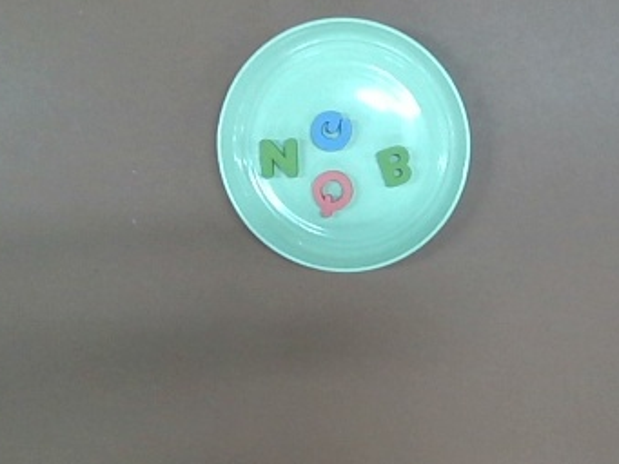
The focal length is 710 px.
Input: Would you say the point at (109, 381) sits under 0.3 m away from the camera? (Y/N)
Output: N
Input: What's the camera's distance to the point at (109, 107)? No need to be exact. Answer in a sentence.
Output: The picture puts the point at (109, 107) at a depth of 0.60 m.
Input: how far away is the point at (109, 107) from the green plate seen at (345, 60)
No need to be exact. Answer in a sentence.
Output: The Euclidean distance from the green plate seen at (345, 60) to the point at (109, 107) measures 0.20 m.
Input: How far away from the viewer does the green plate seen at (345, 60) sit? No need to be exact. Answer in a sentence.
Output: The green plate seen at (345, 60) is at a depth of 0.57 m.
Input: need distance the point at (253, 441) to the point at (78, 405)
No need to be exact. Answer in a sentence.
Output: The real-world distance between the point at (253, 441) and the point at (78, 405) is approximately 0.16 m.
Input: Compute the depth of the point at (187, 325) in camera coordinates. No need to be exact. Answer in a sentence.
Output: Measured from the camera, the point at (187, 325) is 0.62 m away.
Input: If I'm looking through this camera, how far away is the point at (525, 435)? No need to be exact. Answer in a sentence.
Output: Measured from the camera, the point at (525, 435) is 0.59 m away.
